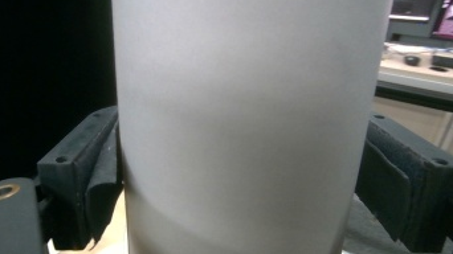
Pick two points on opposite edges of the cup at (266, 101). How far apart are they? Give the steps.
True size ≈ 5.9 cm
Edges: (118, 101), (370, 101)
Apparent size = 370 - 118 = 252 px
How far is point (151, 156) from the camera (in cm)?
6.5
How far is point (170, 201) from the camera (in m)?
0.066
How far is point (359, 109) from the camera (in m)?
0.063
